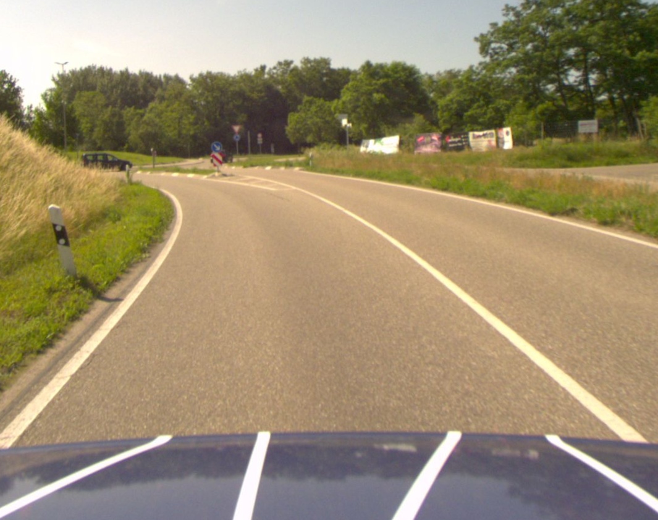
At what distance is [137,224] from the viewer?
36.9 feet

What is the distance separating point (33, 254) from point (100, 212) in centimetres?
525

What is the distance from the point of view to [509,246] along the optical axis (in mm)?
8605

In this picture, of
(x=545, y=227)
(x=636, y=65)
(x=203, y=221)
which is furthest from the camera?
(x=636, y=65)

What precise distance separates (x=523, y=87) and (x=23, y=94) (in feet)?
194

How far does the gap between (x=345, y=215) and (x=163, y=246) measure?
14.1 feet

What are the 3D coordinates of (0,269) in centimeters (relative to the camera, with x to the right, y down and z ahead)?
(-464, 15, 762)

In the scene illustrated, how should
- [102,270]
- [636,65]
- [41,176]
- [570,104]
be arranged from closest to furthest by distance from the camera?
[102,270]
[41,176]
[636,65]
[570,104]

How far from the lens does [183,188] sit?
24145 millimetres

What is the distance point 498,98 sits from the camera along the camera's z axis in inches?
2735

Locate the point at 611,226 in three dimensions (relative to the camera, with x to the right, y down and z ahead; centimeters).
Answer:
(432, -60, 935)

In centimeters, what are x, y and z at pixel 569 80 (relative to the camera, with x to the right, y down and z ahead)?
(3300, -2511, 7890)

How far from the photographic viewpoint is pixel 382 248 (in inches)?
342

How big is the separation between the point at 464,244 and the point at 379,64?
141 ft

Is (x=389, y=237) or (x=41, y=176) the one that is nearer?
(x=389, y=237)

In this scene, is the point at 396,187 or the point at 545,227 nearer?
the point at 545,227

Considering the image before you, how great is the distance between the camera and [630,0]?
60.9 m

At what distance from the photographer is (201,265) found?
811cm

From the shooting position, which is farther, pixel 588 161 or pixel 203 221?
pixel 588 161

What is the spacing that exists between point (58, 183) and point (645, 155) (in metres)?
26.5

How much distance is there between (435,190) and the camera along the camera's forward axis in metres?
16.8

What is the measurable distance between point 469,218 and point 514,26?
6318 centimetres

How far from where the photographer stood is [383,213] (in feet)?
41.8
